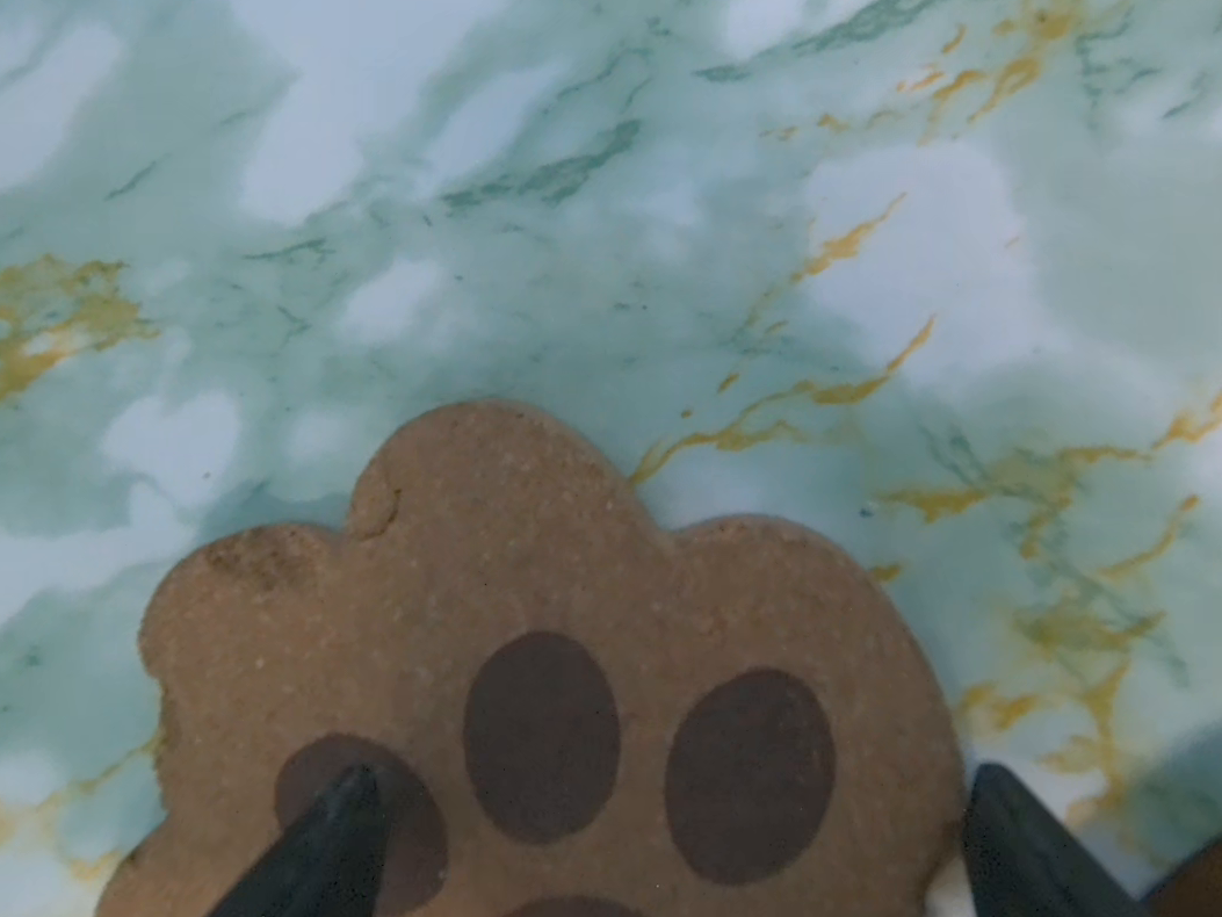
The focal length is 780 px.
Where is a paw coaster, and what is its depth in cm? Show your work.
Position in the image: (530, 680)
Endpoints: (158, 754), (957, 754)
Span in pixels = 957 − 158 = 799 px
Actual span ≈ 10.3 cm
Depth = focal length × actual span ÷ span in pixels = 780 × 10.3 ÷ 799 = 10.1 cm
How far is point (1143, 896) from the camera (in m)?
0.096
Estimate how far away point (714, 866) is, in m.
0.095
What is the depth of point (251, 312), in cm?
10.9
